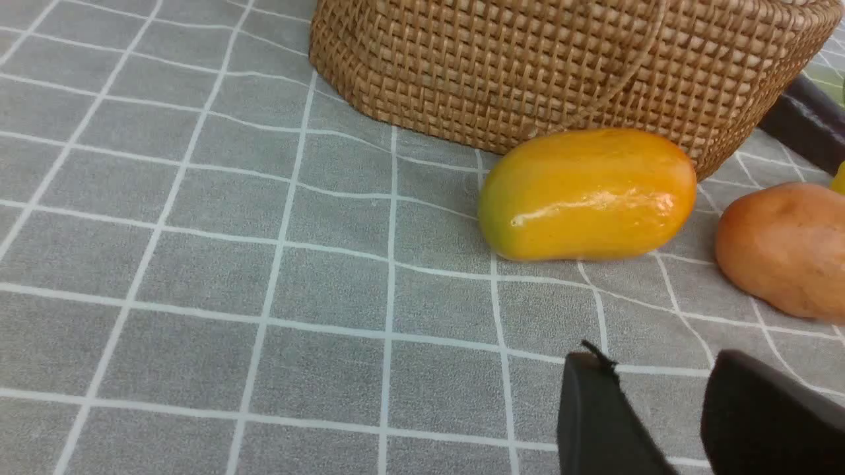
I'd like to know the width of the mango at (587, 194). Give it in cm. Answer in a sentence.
From the image, the width of the mango at (587, 194) is estimated at 6.0 centimeters.
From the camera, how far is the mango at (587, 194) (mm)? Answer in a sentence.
The depth of the mango at (587, 194) is 254 millimeters.
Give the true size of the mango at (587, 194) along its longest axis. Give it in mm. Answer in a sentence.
Measured along its longest side, the mango at (587, 194) is about 101 millimeters.
